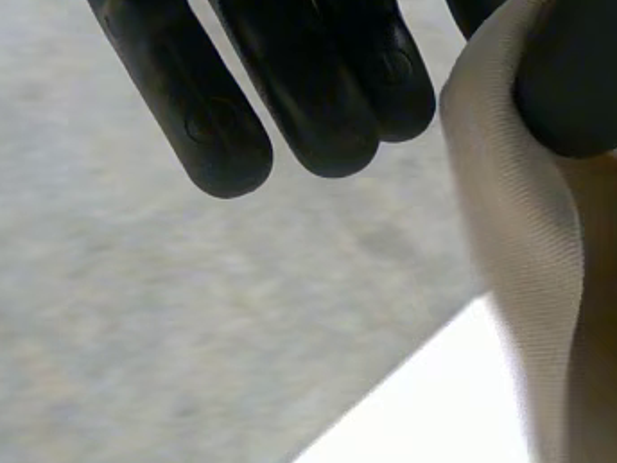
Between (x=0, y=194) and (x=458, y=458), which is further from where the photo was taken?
(x=0, y=194)

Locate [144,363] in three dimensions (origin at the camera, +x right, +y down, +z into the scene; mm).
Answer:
(-142, 116, 660)

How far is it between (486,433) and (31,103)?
466mm

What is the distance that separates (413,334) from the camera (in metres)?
0.70

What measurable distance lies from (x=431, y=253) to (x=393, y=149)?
4.38 inches

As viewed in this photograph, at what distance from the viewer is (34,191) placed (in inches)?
25.29

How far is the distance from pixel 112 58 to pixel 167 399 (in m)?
0.31

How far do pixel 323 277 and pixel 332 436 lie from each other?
5.78 inches

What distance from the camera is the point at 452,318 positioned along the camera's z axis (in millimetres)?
704

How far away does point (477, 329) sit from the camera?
0.64m

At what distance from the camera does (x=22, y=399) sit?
0.65m

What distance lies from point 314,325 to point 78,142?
26.9 cm

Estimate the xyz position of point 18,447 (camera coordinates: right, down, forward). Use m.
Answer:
(-0.240, 0.181, 0.645)

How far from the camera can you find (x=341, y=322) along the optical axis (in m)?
0.69

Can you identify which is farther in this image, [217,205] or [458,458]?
[217,205]

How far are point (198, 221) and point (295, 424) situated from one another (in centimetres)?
21.0

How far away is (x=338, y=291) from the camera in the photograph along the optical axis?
68.8 centimetres

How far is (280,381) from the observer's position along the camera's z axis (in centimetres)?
68.0

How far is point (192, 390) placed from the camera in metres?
0.67

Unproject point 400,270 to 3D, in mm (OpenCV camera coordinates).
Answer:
(92, 38, 697)
